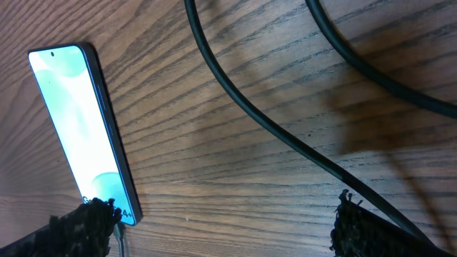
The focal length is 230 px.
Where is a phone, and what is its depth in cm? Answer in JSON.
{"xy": [64, 64], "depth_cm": 16.8}
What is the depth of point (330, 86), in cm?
10.8
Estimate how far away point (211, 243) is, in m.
0.185
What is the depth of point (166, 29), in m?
0.133
